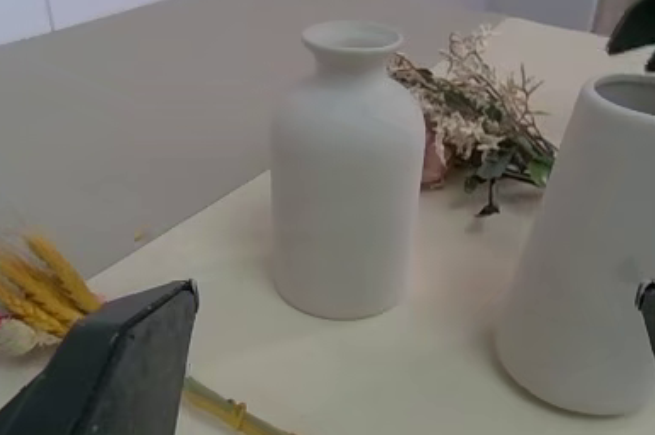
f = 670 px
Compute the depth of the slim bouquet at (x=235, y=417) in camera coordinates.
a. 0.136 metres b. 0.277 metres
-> b
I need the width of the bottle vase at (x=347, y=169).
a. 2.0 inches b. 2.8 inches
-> b
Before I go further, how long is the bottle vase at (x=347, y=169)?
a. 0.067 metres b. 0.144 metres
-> b
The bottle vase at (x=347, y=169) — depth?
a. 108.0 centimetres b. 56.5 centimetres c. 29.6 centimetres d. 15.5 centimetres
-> c
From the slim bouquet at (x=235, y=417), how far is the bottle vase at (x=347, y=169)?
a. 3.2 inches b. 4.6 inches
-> b
